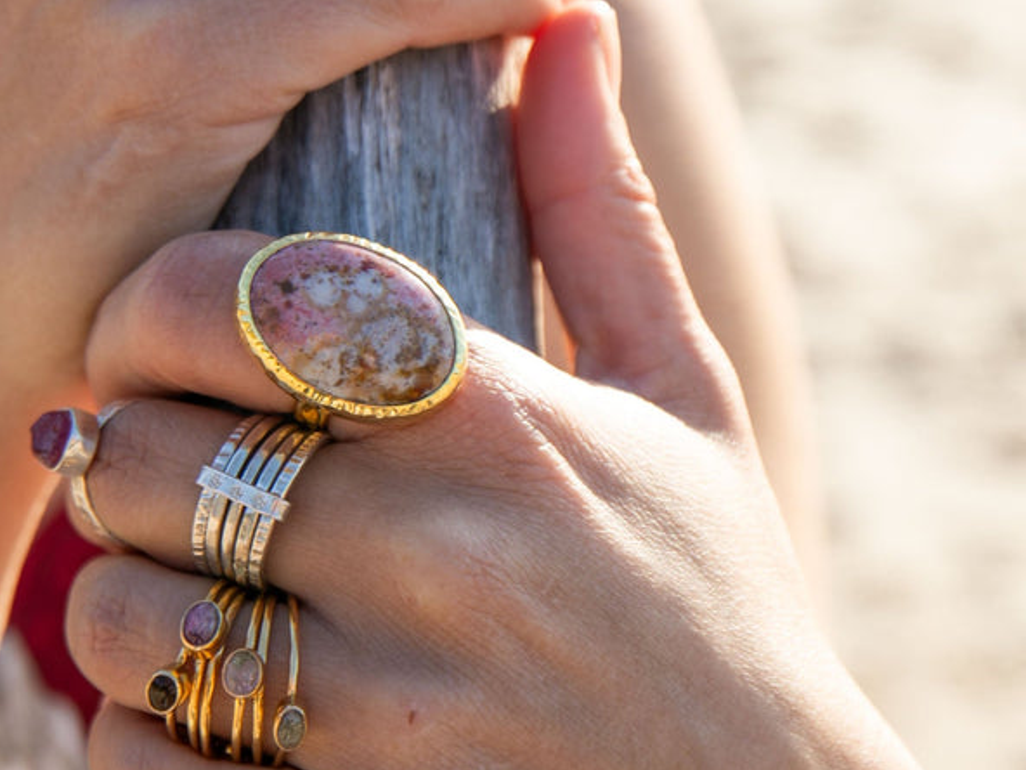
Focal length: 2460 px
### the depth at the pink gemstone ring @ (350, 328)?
Its depth is about 29.1 cm.

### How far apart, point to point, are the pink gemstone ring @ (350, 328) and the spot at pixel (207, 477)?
About 2.5 cm apart.

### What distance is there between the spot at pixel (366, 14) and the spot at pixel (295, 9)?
I get 0.9 cm.

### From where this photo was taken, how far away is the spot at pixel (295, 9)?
31.1 cm or so.

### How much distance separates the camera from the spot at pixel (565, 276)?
It's about 32.3 cm away.

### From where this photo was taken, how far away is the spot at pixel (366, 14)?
31.1 cm from the camera.

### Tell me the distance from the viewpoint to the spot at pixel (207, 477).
It's roughly 29.1 cm from the lens.

